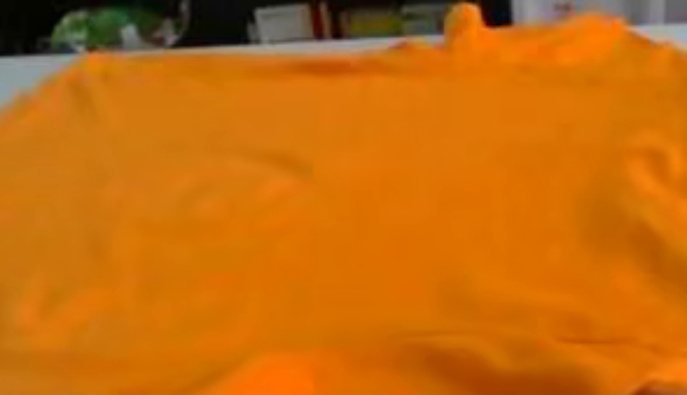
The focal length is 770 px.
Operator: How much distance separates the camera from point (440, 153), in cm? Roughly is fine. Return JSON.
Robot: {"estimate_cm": 43}
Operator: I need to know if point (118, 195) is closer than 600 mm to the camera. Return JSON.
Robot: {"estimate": true}
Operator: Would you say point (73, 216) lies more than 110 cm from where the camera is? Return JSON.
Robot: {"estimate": false}
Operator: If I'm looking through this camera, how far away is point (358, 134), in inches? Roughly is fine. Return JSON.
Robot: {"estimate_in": 19}
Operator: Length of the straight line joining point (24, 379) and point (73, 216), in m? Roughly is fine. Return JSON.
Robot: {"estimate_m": 0.15}
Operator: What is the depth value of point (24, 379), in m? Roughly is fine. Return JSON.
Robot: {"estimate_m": 0.30}
